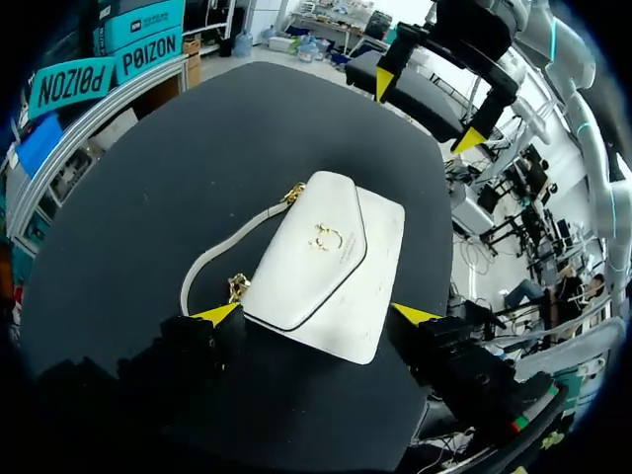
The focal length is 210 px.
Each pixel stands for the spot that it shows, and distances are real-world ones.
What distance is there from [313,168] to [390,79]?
0.20 meters

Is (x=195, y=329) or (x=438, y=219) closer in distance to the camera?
(x=195, y=329)

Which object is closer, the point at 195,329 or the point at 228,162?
the point at 195,329

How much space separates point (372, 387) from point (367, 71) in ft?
3.73

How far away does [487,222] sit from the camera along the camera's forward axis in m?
1.37

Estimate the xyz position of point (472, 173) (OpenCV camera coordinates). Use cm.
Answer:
(158.4, -62.6, 160.9)

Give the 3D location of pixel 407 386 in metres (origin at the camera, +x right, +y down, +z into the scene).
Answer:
(0.127, 0.209, 0.212)

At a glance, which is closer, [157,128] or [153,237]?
[153,237]

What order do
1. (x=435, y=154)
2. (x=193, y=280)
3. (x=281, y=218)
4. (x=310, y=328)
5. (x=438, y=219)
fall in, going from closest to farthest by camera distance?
(x=310, y=328), (x=193, y=280), (x=281, y=218), (x=438, y=219), (x=435, y=154)

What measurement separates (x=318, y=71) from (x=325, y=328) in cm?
345.7

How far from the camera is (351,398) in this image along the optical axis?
191mm

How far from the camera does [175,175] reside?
252 mm

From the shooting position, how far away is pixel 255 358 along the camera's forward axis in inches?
7.38

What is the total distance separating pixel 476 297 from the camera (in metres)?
1.37

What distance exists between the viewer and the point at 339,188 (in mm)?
248

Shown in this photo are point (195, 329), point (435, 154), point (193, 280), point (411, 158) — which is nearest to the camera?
point (195, 329)

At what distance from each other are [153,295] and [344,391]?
24.7 centimetres

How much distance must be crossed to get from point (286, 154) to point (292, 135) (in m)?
0.06

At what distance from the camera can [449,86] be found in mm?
2861

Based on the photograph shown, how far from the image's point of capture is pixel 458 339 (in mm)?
60

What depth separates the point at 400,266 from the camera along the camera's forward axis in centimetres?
29.3

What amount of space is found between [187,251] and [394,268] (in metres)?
0.24

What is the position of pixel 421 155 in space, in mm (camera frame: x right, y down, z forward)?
(277, -209, 471)
